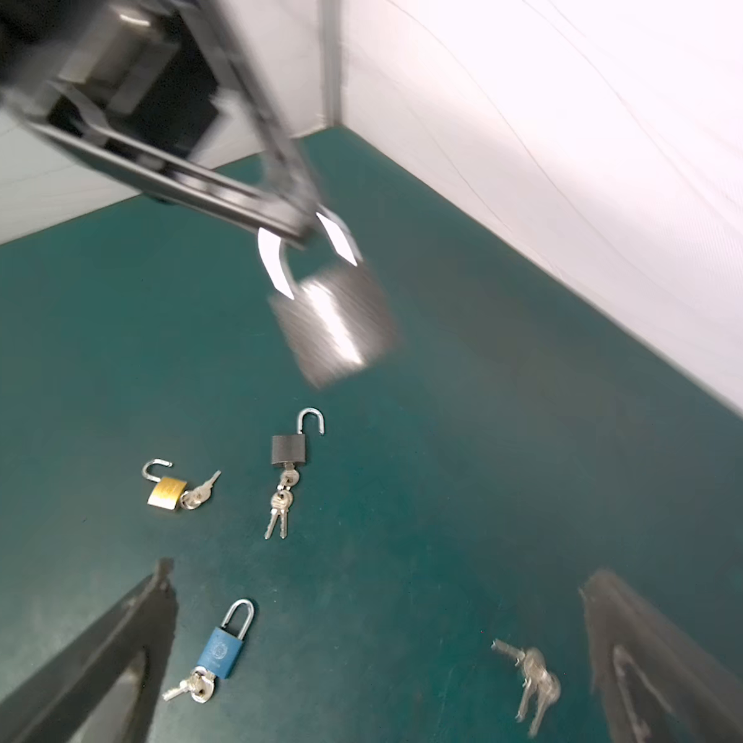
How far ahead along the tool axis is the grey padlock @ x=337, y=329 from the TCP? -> 5 centimeters
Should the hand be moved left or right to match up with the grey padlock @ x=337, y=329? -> left
